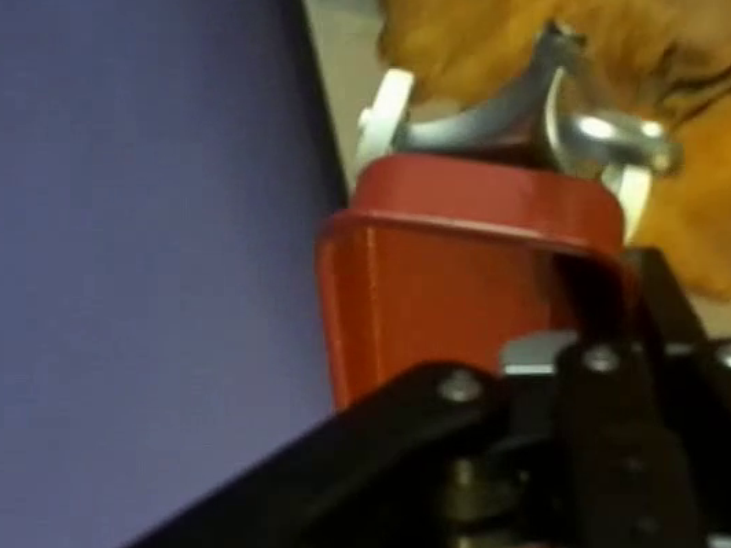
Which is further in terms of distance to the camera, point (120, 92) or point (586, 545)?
point (120, 92)

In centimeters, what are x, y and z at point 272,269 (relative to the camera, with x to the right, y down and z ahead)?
(-3.2, -0.2, 35.4)

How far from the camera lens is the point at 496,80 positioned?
9.72 inches

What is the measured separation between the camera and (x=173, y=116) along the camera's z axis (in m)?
0.32

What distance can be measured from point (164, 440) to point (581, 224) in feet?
0.76

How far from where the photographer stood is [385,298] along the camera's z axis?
0.558 feet

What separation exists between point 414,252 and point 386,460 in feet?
0.20

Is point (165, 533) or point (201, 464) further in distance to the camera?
point (201, 464)

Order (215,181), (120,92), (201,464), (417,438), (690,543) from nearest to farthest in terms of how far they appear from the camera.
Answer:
(690,543) < (417,438) < (120,92) < (215,181) < (201,464)

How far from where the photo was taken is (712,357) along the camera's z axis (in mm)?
127

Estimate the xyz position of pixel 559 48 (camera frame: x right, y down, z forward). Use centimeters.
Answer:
(3.2, -3.7, 16.2)

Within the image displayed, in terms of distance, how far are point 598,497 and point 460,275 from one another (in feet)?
0.25

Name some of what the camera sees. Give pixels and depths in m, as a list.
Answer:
- red toy cart (436,293): 0.169 m

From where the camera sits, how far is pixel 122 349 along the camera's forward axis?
0.33 m

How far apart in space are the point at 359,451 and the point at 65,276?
21.7cm

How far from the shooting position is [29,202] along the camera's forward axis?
29.4cm

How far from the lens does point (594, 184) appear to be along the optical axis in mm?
152

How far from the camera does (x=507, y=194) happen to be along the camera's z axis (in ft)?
0.48
